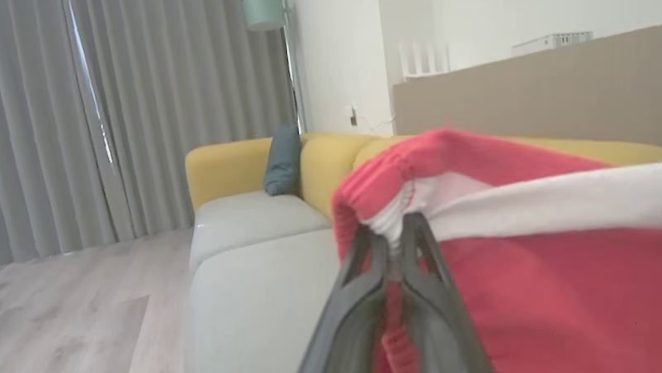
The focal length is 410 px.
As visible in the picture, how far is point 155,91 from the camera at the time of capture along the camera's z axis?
3551 millimetres

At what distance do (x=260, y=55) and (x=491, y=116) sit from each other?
9.597 ft

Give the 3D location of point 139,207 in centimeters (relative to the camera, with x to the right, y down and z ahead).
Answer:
(-157.5, 17.6, 361.5)

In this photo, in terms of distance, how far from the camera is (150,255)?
300.9cm

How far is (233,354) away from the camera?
2.707 ft

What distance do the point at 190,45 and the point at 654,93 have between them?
138.99 inches

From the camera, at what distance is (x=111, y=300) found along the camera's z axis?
2.278 metres

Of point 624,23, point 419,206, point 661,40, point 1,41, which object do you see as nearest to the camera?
point 419,206

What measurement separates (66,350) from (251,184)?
1356 mm

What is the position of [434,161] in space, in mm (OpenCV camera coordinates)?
(26, -6, 100)

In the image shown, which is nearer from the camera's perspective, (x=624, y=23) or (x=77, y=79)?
(x=624, y=23)

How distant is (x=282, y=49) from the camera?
3792mm

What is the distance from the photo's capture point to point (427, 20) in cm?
189.3

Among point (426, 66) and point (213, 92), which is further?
point (213, 92)

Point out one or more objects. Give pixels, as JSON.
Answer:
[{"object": "red garment", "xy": [648, 301]}]

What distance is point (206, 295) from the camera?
118.3 centimetres

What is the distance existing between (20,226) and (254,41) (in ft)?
7.695

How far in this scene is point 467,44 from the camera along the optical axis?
1.695 meters
